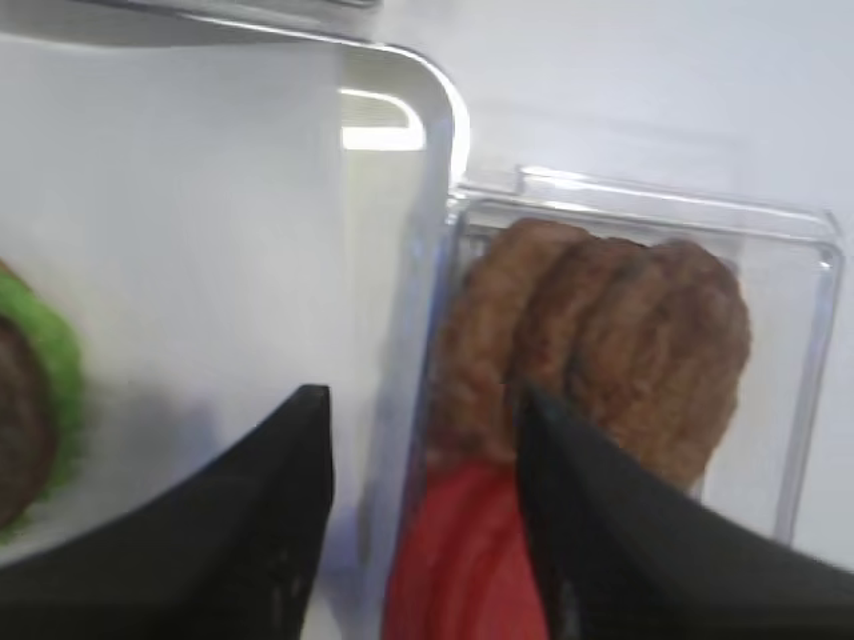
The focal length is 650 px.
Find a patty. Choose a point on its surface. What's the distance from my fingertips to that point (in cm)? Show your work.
Where the fingertips would meet: pixel (429, 479), depth ≈ 11.9 cm
Patty: pixel (478, 330), depth ≈ 20.2 cm
Forward = object depth - fingertip depth = 20.2 - 11.9 = 8.3 cm
Right of the fingertips ≈ 1.5 cm
Down from the fingertips ≈ -2.4 cm
Distance = √(forward² + right² + down²) = √(8.3² + 1.5² + (-2.4)²) = 8.8 cm
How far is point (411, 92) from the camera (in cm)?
24.6
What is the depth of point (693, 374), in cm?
23.3
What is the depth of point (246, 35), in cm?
23.0
